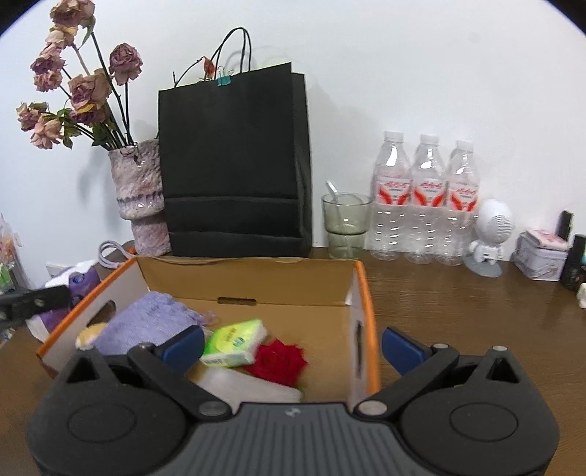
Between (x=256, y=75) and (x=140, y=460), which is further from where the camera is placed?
(x=256, y=75)

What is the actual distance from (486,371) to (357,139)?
455 millimetres

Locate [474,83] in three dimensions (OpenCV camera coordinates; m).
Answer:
(0.323, -0.324, 0.324)

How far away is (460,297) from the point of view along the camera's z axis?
1.202 ft

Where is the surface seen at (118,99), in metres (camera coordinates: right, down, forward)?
(-0.303, -0.284, 0.331)

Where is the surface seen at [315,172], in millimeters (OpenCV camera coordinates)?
(40, -170, 484)

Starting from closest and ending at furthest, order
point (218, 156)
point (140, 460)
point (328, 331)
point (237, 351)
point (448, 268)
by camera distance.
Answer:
point (140, 460) → point (237, 351) → point (328, 331) → point (218, 156) → point (448, 268)

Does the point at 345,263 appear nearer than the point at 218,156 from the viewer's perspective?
Yes

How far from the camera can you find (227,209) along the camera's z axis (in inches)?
17.13

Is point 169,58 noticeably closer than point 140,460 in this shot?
No

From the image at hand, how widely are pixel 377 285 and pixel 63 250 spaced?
1.117m

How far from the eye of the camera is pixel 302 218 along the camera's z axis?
1.346 feet

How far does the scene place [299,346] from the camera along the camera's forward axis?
30.5cm

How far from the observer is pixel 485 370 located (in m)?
0.064

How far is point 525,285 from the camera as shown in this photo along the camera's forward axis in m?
0.373

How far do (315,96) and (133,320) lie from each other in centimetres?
44.4

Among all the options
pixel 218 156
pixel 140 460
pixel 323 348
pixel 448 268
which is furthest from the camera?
pixel 448 268

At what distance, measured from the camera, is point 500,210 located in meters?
0.366

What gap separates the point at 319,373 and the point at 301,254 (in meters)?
0.214

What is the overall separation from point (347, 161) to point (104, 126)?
468 mm

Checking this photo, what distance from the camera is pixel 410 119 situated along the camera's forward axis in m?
0.395

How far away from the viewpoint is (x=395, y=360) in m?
0.114

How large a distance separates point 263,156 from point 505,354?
1.249 feet
